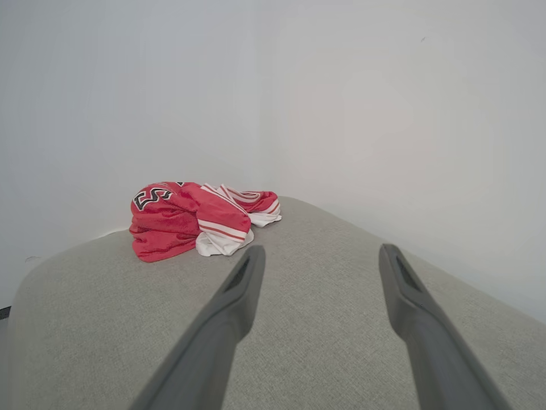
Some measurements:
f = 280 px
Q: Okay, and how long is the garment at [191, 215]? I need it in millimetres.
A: My estimate is 238 millimetres.
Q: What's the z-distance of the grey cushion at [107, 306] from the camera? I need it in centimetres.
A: Estimated at 33.6 centimetres.
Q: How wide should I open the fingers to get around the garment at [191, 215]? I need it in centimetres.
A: Something like 10.9 centimetres.
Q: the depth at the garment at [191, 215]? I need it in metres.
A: Close to 0.434 metres.
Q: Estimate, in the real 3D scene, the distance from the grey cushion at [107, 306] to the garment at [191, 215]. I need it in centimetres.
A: About 15.7 centimetres apart.
